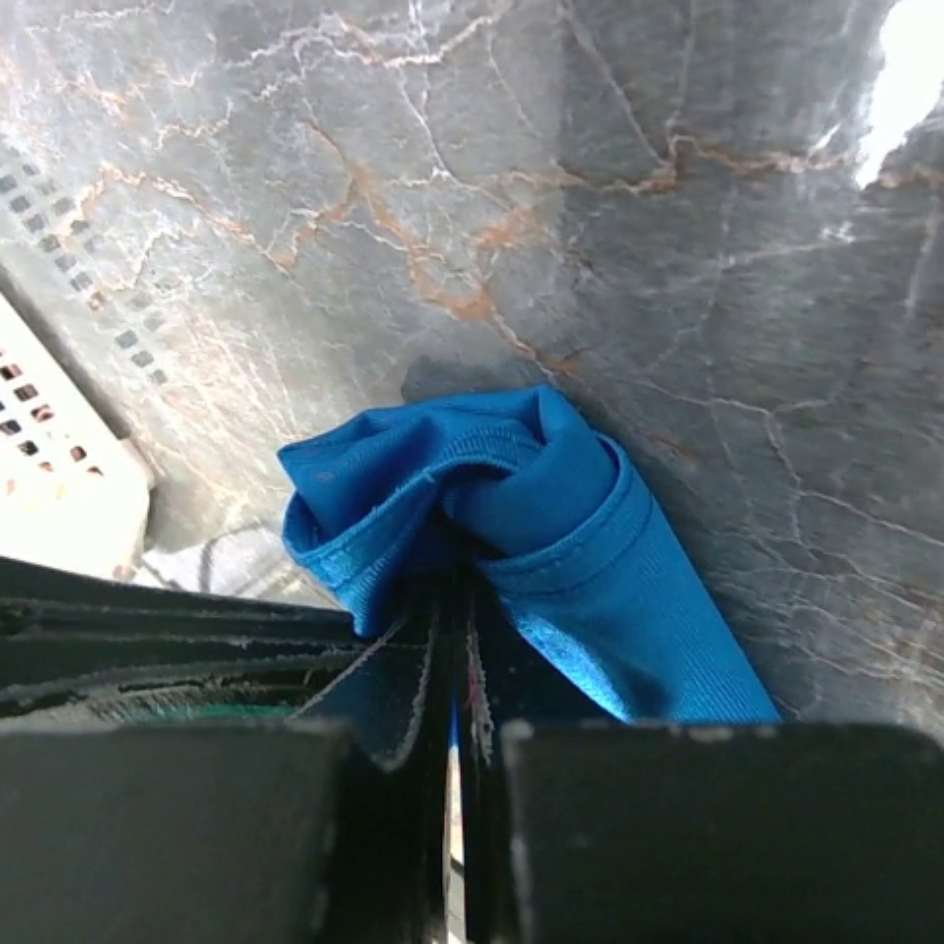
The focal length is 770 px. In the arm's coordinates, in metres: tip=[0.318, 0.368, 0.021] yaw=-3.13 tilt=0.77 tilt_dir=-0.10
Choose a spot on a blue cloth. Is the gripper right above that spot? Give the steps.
Blue cloth: at (502, 482)
Where the gripper would land: (487, 555)
Error right in the image ~ 0.018 m
Error up in the image ~ 0.046 m
Image right, in the arm's axes = (cos(yaw), sin(yaw)) = (cos(-3.13), sin(-3.13)) = (-1.000, -0.012)
Image up, in the arm's axes = (-sin(yaw), cos(yaw)) = (0.012, -1.000)
Move = error right * image right + error up * image up = 0.018 * (-1.000, -0.012) + 0.046 * (0.012, -1.000) = (-0.017, -0.046) m
Goal = tip + move = (0.318, 0.368) + (-0.017, -0.046) = (0.301, 0.322) m
Distance to move = sqrt((-0.017)**2 + (-0.046)**2) = 0.049 m
Lined up (within 0.02 m)? 0.049 >= 0.02, so no
